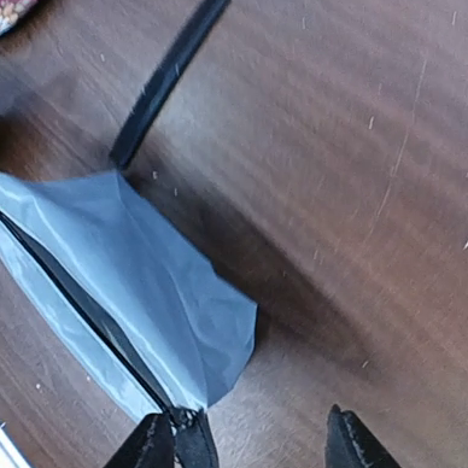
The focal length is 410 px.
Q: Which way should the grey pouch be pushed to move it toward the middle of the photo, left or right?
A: Right.
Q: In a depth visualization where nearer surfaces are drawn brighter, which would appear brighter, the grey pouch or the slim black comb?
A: The grey pouch.
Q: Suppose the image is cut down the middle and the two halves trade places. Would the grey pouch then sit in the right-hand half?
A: Yes.
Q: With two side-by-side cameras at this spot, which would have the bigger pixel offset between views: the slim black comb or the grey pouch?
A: The grey pouch.
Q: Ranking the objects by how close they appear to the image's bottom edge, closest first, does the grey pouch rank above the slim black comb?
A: Yes.
